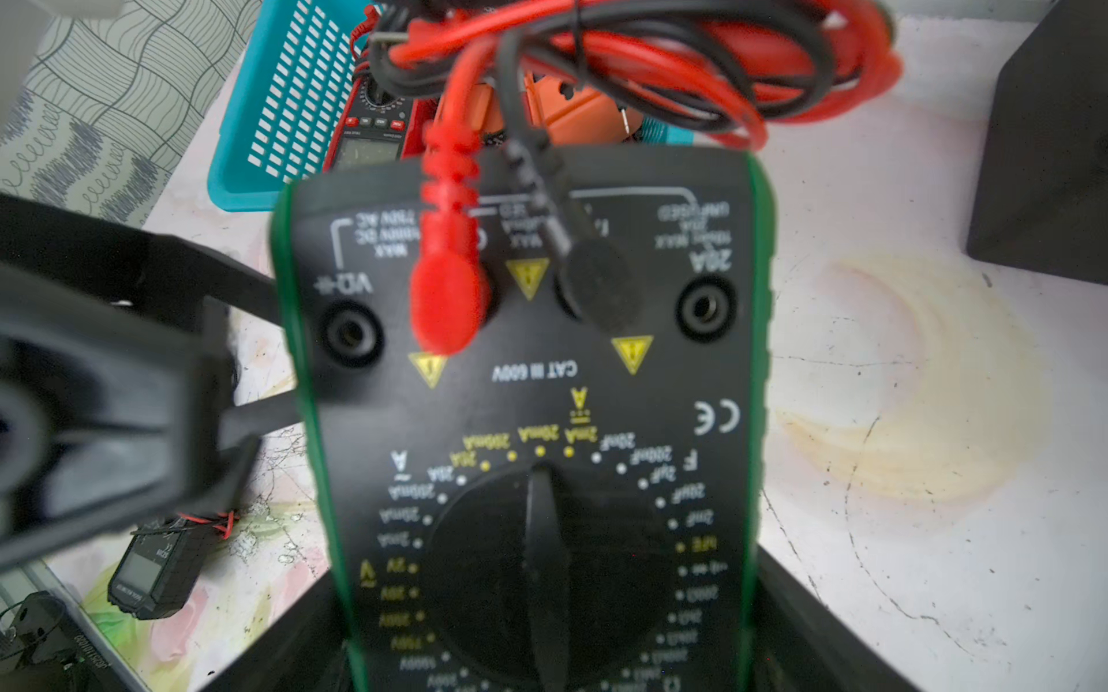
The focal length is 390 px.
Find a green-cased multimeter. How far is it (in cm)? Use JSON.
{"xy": [540, 472], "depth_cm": 6.3}
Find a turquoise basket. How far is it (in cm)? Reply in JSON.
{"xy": [290, 92], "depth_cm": 33.7}
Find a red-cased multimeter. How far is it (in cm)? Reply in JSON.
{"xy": [378, 133], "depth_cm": 33.1}
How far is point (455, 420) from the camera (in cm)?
6.3
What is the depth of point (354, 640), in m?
0.070
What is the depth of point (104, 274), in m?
0.105
